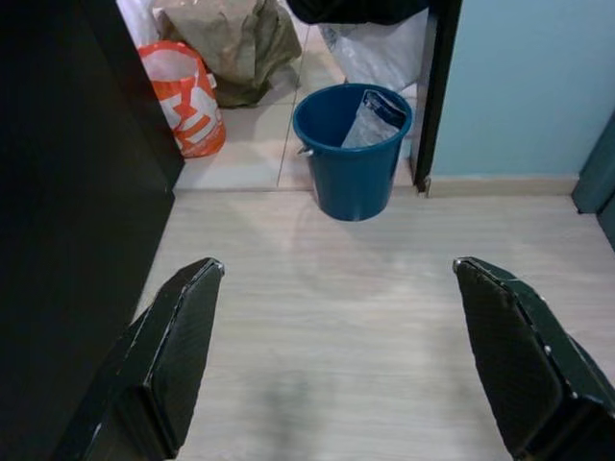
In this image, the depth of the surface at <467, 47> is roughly 83.0cm.
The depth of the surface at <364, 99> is 106.7cm.
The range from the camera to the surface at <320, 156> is 93.6cm.
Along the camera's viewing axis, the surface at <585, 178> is 103.2cm out.
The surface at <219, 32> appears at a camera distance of 132.9cm.
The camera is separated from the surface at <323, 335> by 91.2cm.
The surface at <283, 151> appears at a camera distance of 137.4cm.
